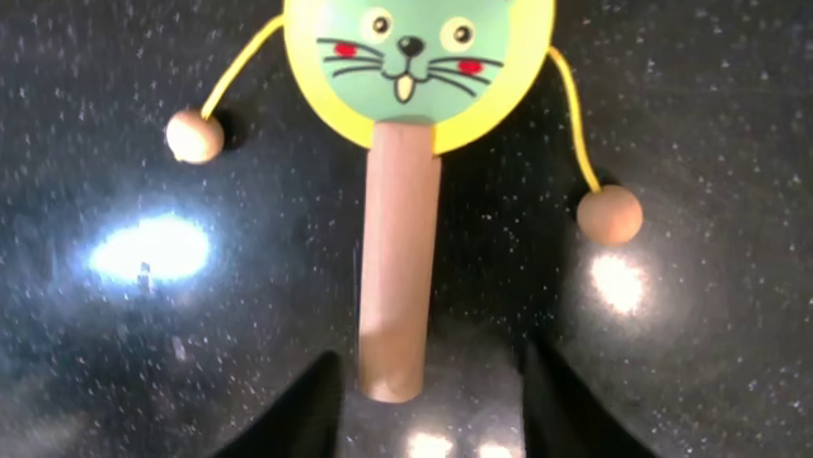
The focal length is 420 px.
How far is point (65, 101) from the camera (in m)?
0.103
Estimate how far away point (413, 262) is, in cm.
8.2
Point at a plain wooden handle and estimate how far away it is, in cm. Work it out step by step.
Location: (402, 160)
Endpoints: (391, 401), (406, 124)
Apparent size = √((406 - 391)² + (401 - 124)²) = 277 px
Actual size ≈ 5.6 cm
Distance = focal length · actual size / apparent size = 420 · 5.6 / 277 = 8.5 cm
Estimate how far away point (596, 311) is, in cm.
9.5
